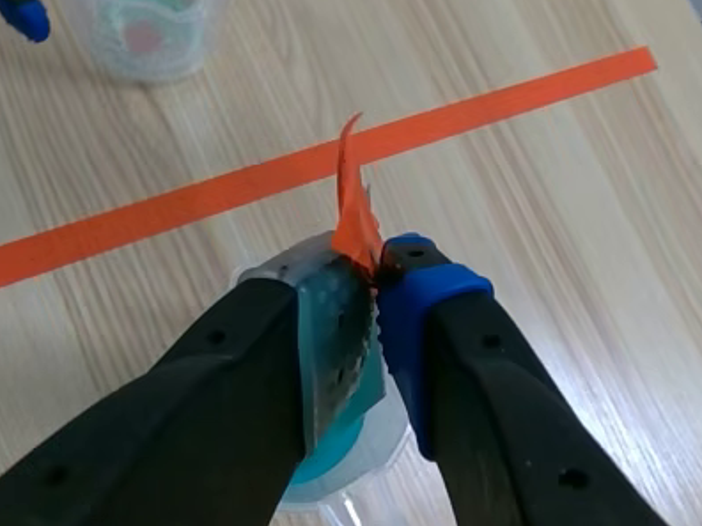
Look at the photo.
Q: How far back from the lens is the spot at pixel <635, 374>? Use a full sentence.
A: The camera depth at the spot at pixel <635, 374> is 16.1 in.
Q: How far back from the lens is the spot at pixel <539, 225>? Use a full sentence.
A: The camera depth at the spot at pixel <539, 225> is 16.7 in.
Q: How far back from the lens is the spot at pixel <371, 144>? Use a full sentence.
A: The camera depth at the spot at pixel <371, 144> is 16.3 in.
Q: How far back from the lens is the spot at pixel <2, 420>? Use a full sentence.
A: The camera depth at the spot at pixel <2, 420> is 13.3 in.
Q: How far back from the lens is the spot at pixel <295, 509>? Use a full sentence.
A: The camera depth at the spot at pixel <295, 509> is 13.8 in.
Q: How far back from the lens is the spot at pixel <194, 108>? Use a full sentence.
A: The camera depth at the spot at pixel <194, 108> is 15.7 in.
